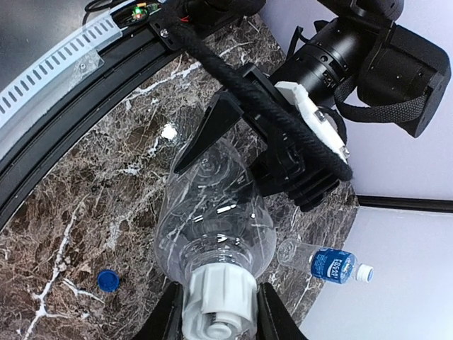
- After the wrist spins the camera half a turn around its viewing axis, where would the white cap at x=221, y=304 be relative to the blue cap at x=107, y=278: right or left?
a. right b. left
- b
- If the blue cap at x=107, y=278 tows the white cap at x=221, y=304 behind it, which way is the pair heading in the image, left or right?
a. left b. right
- a
- Sorting items by how far they are from the camera, closest first, does the blue cap at x=107, y=278 come after the white cap at x=221, y=304?
a. no b. yes
- b
